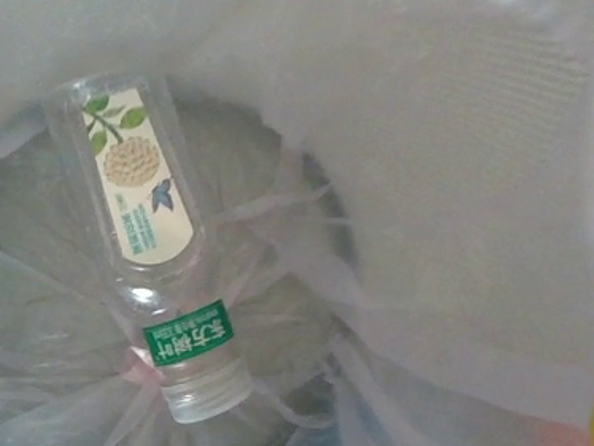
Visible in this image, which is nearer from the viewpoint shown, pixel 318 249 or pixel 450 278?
pixel 450 278

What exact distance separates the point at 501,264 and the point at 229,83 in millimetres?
145

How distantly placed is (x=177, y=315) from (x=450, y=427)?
13.7cm

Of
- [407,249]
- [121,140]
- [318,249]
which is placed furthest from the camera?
[318,249]

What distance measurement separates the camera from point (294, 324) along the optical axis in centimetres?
33.3

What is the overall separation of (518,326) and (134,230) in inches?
6.48

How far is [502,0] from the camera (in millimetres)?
141

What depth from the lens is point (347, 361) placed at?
1.070 feet

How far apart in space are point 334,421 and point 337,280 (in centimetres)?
6.9

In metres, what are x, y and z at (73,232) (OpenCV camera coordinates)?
(-0.113, 0.005, 0.313)

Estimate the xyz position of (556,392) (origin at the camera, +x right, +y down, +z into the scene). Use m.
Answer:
(0.075, 0.049, 0.187)

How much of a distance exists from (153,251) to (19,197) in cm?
8.1

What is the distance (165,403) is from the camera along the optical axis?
12.38 inches

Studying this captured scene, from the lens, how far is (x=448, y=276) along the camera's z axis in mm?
234

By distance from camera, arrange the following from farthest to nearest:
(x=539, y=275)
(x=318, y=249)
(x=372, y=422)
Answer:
(x=318, y=249)
(x=372, y=422)
(x=539, y=275)

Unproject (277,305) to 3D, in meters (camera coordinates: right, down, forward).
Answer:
(-0.011, 0.043, 0.331)

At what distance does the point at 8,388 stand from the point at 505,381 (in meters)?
0.228

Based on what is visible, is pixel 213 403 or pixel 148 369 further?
pixel 148 369

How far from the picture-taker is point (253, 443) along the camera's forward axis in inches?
12.57

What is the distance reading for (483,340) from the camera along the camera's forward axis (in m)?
0.219

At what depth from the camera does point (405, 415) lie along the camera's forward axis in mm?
298

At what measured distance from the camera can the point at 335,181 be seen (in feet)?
0.999

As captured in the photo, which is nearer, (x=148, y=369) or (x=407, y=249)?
(x=407, y=249)
